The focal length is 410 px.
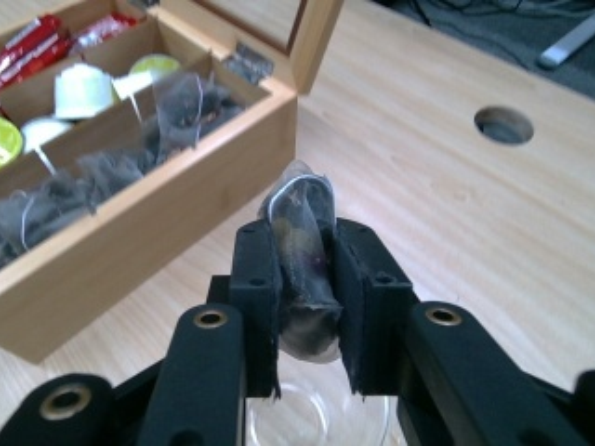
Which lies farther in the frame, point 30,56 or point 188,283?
point 30,56

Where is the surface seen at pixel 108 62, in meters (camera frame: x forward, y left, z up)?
(0.306, 0.148, 0.127)

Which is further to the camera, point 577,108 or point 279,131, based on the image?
point 577,108

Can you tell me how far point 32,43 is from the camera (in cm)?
29.8

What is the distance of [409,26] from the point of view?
449mm

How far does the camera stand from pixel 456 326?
6.9cm

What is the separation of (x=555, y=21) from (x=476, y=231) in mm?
1731

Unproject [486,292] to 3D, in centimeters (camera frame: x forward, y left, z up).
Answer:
(27.8, -12.5, -4.6)

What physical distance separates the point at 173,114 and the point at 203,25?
84mm

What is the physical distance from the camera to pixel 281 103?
264 mm

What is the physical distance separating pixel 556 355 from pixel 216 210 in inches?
9.21

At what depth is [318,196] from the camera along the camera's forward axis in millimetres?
118

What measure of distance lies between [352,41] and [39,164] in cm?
32.9

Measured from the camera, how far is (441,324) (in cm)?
6.9

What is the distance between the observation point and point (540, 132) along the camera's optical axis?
0.36 m

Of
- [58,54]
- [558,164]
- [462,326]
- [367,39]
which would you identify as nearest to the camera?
[462,326]

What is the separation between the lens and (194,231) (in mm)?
278

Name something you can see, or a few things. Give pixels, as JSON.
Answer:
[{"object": "translucent tea bag", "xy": [302, 210]}]
